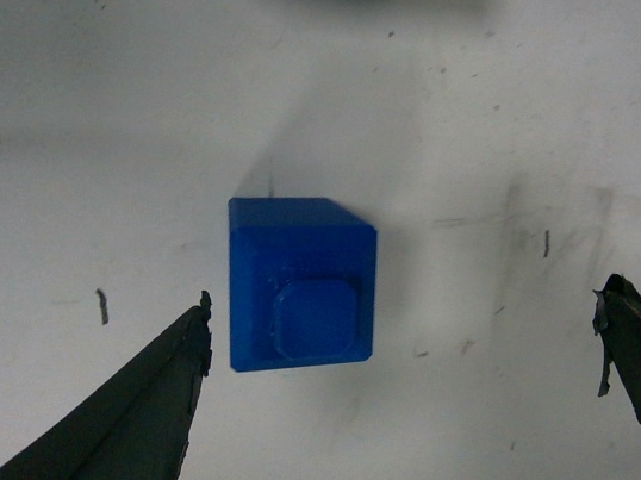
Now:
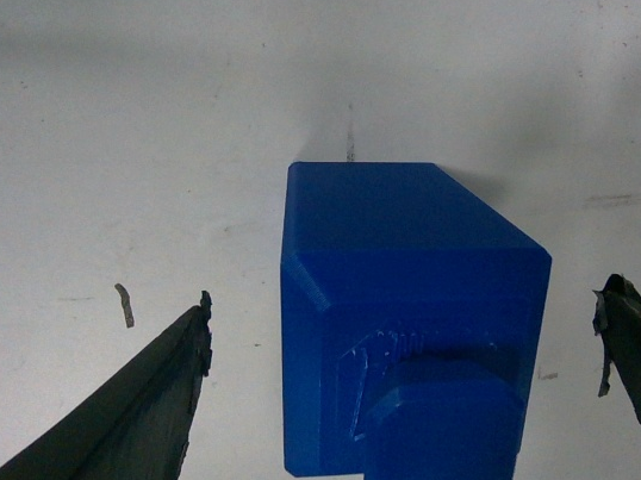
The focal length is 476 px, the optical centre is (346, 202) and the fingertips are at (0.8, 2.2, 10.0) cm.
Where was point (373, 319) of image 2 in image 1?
[280, 261]
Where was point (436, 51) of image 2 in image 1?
[326, 126]
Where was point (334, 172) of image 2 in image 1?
[259, 202]
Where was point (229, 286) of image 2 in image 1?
[184, 288]
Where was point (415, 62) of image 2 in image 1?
[312, 132]
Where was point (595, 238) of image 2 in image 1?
[442, 248]
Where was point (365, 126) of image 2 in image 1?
[280, 173]
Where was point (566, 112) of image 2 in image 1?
[413, 164]
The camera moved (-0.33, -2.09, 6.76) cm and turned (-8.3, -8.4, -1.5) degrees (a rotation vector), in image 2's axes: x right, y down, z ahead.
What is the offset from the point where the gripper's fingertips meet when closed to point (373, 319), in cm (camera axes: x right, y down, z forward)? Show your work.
Same point in image 1: (280, 261)
Lens distortion: small
Without the rotation = (280, 261) rotated by (8.3, 8.4, 1.5) degrees = (350, 191)
Shift in y = 191 - 319 = -128 px
Pixels from centre = 191 - 202 = -11 px
Depth = (focal length * move down - pixels from centre * move ahead) / shift = (476 * (-2.09) - (-11) * 6.76) / (-128) = (-994.84 - (-74.36)) / (-128) = -920.48 / (-128) = 7.2 cm
Right of the camera = (x - centre x) * depth / focal length = (373 - 346) * 7.2 / 476 = 0.4 cm
Down from the camera = (y - centre y) * depth / focal length = (319 - 202) * 7.2 / 476 = 1.8 cm
From the fingertips = (right, down, depth) - fingertips = (0.4, 1.8, 7.2) - (0.8, 2.2, 10.0) = (-0.4, -0.4, -2.8) cm
Between the fingers? no
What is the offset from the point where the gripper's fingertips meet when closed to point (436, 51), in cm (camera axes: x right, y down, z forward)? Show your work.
Same point in image 1: (326, 126)
Lens distortion: small
Without the rotation = (326, 126) rotated by (8.3, 8.4, 1.5) degrees = (400, 53)
Shift in x = 400 - 436 = -36 px
Pixels from centre = 400 - 346 = 54 px
Depth = (focal length * move right - pixels from centre * move ahead) / shift = (476 * (-0.33) - 54 * 6.76) / (-36) = (-157.08 - 365.04) / (-36) = -522.12 / (-36) = 14.5 cm
Right of the camera = (x - centre x) * depth / focal length = (436 - 346) * 14.5 / 476 = 2.7 cm
Down from the camera = (y - centre y) * depth / focal length = (51 - 202) * 14.5 / 476 = -4.6 cm
From the fingertips = (right, down, depth) - fingertips = (2.7, -4.6, 14.5) - (0.8, 2.2, 10.0) = (1.9, -6.8, 4.5) cm
Between the fingers? no
